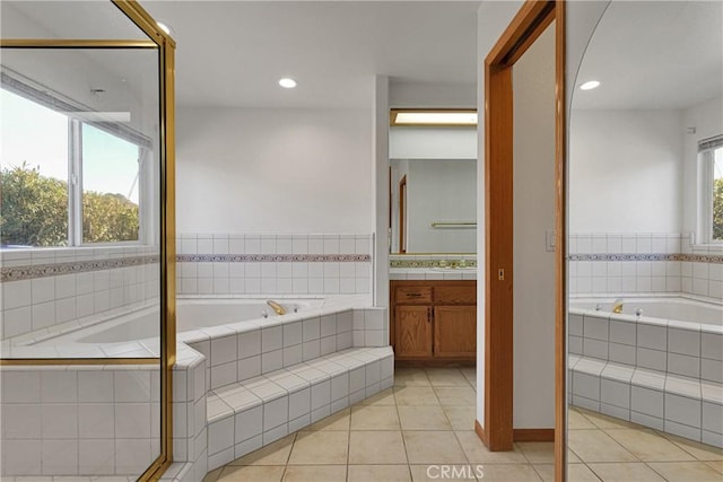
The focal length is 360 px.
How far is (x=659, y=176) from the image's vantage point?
0.92 metres

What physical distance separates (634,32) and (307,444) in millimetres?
2225

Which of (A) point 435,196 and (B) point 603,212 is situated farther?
(A) point 435,196

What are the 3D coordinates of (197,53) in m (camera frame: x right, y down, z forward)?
(-1.17, -1.33, 2.53)

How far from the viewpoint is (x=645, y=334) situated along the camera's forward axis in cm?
96

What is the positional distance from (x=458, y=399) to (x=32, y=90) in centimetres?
302

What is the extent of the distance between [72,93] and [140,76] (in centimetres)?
38

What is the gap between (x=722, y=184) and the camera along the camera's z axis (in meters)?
0.74

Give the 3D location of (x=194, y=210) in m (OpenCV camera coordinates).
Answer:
(-1.71, -0.31, 3.66)

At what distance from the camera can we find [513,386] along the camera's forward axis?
1.94 meters

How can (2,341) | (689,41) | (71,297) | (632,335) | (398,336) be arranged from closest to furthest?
(689,41), (632,335), (2,341), (71,297), (398,336)

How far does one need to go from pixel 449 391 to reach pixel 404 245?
4.83 feet

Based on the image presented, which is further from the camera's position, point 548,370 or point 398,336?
point 398,336

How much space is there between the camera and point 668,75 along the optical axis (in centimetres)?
87

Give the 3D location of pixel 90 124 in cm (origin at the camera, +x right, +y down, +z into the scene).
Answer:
(-148, -63, 195)

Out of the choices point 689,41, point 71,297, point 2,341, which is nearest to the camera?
point 689,41

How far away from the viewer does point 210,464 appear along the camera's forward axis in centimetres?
176

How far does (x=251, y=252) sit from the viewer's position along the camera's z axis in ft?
12.0

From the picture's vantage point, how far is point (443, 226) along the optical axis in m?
3.66

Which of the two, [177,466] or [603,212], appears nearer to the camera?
[603,212]

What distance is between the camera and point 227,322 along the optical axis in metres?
3.35

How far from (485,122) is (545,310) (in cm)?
108

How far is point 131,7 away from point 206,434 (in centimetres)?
196
